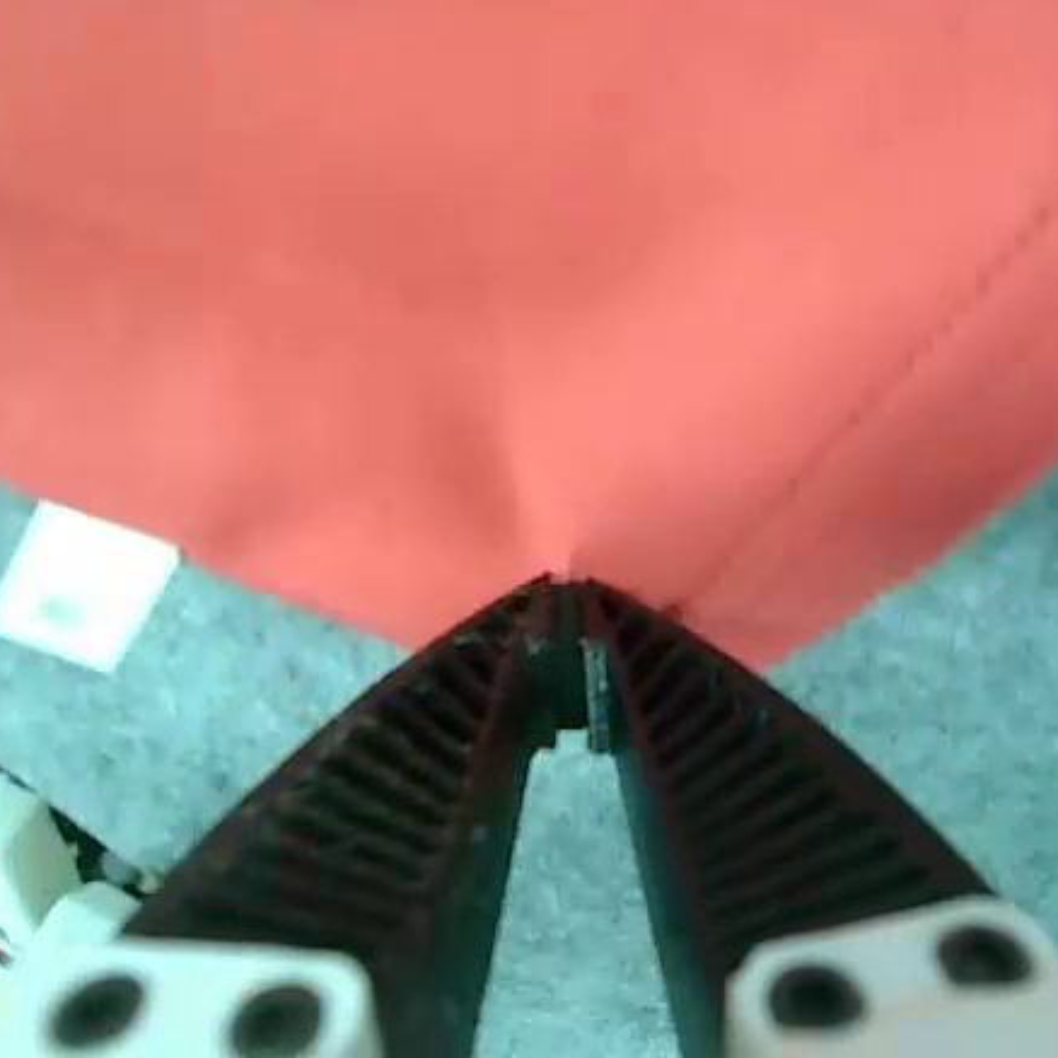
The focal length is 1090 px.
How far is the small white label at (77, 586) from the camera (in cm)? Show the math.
Physical size ≈ 2.2 cm
Edge pixels: (11, 560), (148, 615)
Size in the image = √((148 - 11)² + (615 - 560)²) = 148 px
Depth = focal length · physical size / size in the image = 1090 · 2.2 / 148 = 16.2 cm
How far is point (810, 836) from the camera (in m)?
0.091
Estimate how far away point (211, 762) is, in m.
0.184
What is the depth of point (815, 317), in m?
0.128
